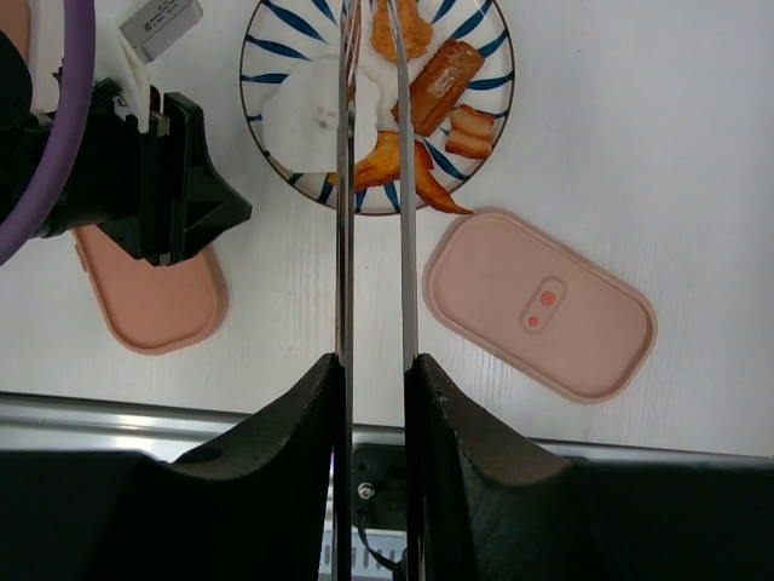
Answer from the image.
Compute the lateral displacement of the plate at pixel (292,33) from the center of the fingertips. Say it as you would aloud. Answer: Sixty-eight millimetres left
Give me the range from the camera to the plate. Say it as you would aloud. Answer: Three hundred fifty-nine millimetres
